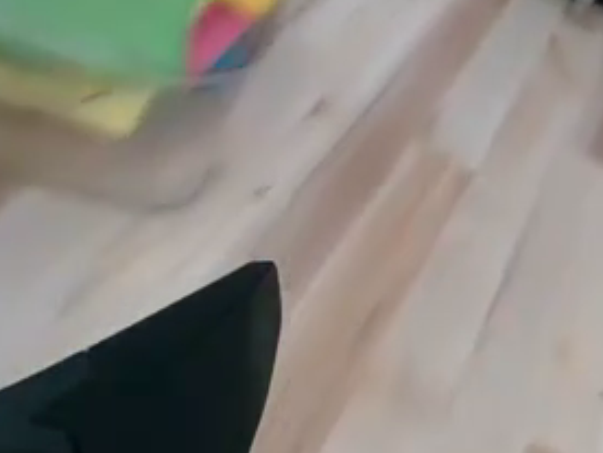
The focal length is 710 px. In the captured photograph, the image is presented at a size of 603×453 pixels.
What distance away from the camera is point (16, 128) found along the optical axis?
0.366m

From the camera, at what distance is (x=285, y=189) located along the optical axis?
0.391 meters

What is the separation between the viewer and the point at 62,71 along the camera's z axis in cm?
30.4

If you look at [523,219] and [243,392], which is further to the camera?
[523,219]

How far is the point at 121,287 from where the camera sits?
0.335 meters

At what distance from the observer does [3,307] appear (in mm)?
317

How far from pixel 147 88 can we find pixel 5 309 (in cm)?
10.6

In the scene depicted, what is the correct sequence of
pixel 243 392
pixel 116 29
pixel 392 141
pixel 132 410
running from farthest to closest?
pixel 392 141 > pixel 116 29 > pixel 243 392 > pixel 132 410

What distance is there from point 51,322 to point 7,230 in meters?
0.049

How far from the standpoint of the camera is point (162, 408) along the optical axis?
0.076 metres

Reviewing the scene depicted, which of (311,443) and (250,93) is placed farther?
(250,93)

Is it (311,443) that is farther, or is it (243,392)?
(311,443)

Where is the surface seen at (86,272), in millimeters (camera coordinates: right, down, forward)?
(-92, 19, 335)

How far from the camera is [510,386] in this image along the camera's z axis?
357mm

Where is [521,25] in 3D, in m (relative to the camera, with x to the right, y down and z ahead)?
(0.183, -0.168, 0.561)

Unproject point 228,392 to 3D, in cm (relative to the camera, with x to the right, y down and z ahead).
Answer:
(-0.8, 2.0, 9.1)

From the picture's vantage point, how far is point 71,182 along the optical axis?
14.12 inches

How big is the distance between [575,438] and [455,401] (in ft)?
0.221

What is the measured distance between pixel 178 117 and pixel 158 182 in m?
0.046

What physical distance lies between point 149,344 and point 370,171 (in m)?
0.342

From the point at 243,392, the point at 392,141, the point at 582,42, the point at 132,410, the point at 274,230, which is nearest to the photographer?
the point at 132,410

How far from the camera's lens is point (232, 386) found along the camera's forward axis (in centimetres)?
9.2

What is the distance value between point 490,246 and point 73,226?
0.728ft
